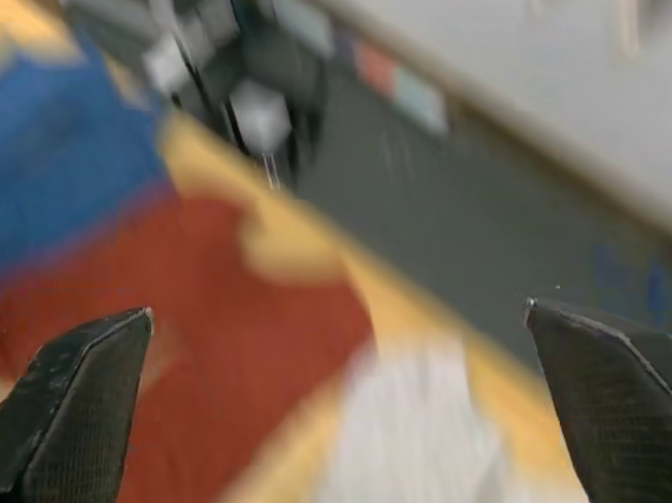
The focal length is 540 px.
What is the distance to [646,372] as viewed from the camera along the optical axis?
0.238ft

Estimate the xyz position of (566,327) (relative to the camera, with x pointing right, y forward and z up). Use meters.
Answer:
(0.040, 0.096, -0.013)

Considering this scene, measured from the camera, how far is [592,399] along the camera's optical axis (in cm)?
8.6

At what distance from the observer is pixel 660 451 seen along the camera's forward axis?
6.9 centimetres

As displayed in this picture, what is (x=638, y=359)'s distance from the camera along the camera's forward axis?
0.246 ft

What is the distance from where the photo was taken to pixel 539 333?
0.107 metres

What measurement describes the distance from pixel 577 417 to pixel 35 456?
0.081 m

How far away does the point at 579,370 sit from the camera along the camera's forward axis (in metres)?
0.090

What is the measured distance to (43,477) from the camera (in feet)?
0.190

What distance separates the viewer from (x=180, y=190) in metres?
0.357

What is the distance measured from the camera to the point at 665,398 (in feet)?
0.225

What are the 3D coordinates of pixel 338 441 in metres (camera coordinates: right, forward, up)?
(0.001, 0.302, -0.106)

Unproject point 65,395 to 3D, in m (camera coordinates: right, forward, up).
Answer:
(-0.034, 0.065, -0.018)
